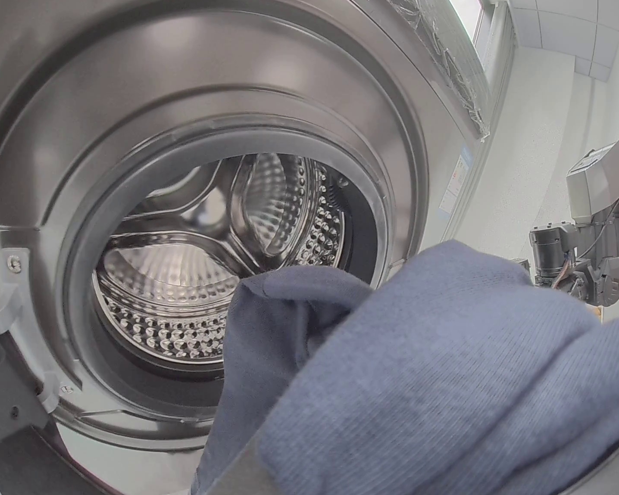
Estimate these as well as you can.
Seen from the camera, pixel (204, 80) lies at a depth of 9.5 centimetres.
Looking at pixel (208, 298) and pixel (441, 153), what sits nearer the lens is pixel (441, 153).
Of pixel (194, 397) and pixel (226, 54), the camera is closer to pixel (226, 54).
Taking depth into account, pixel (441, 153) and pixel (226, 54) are 24.5 centimetres apart.
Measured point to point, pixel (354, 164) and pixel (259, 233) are 36.0 centimetres apart.
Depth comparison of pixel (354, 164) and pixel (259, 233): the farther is pixel (259, 233).
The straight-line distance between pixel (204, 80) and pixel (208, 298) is 46.7 centimetres.
